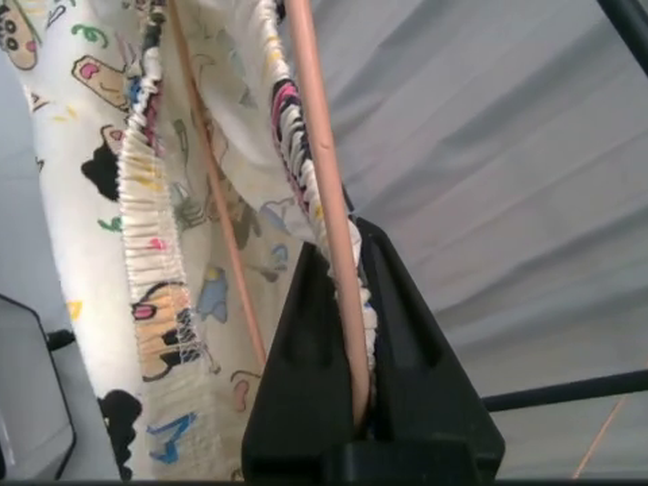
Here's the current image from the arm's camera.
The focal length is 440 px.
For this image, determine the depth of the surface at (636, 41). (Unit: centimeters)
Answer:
The camera is 42.8 cm from the surface at (636, 41).
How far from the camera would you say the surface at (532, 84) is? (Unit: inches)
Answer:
44.8 in or so.
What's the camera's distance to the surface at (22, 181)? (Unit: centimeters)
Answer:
106.3 cm from the camera.
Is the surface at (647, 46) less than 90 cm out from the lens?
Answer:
yep
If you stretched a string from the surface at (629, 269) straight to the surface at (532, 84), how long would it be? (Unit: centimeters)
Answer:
The distance is about 50.8 cm.
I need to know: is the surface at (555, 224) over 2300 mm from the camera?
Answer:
nope
